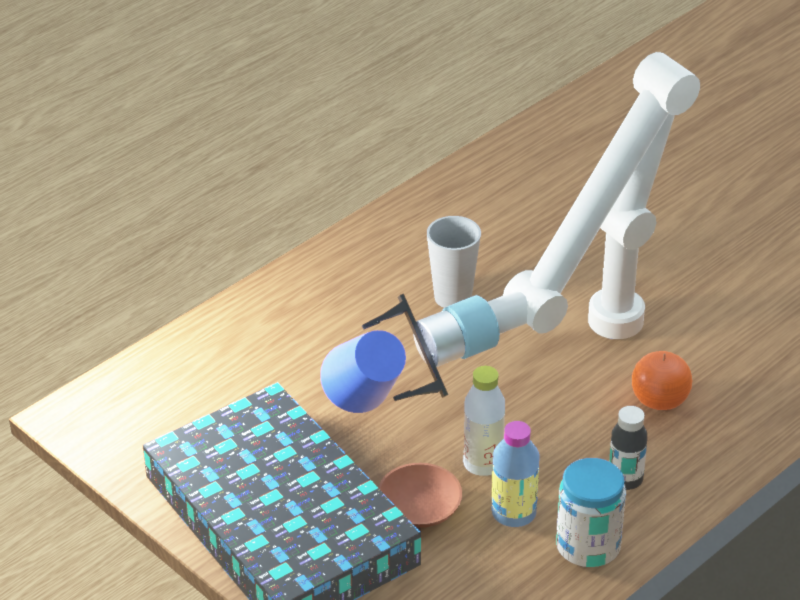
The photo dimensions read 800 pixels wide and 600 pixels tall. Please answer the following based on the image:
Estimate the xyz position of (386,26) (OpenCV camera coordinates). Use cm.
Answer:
(-3.0, -60.8, 450.1)

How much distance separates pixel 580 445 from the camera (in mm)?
2496

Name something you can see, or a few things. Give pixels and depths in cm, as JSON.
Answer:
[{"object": "bottle", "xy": [629, 446], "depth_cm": 239.0}, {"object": "cup", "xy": [363, 371], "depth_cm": 235.1}]

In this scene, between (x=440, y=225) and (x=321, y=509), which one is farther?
(x=440, y=225)

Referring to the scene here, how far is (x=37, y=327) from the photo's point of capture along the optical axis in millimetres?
3744

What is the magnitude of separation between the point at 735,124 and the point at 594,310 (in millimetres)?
519

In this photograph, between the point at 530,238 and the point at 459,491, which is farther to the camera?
the point at 530,238

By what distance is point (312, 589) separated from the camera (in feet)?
7.382

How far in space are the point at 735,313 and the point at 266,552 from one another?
2.493 feet

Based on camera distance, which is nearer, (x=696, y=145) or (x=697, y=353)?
(x=697, y=353)

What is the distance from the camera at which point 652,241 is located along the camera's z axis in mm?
2796

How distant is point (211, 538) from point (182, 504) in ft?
0.220

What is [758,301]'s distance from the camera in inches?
106.24

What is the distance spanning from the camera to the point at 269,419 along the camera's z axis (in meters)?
2.454

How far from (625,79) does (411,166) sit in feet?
3.499

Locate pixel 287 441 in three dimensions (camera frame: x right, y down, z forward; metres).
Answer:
(-0.135, 0.169, 2.425)

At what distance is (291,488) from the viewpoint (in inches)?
93.16

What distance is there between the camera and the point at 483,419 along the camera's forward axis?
2.396 metres
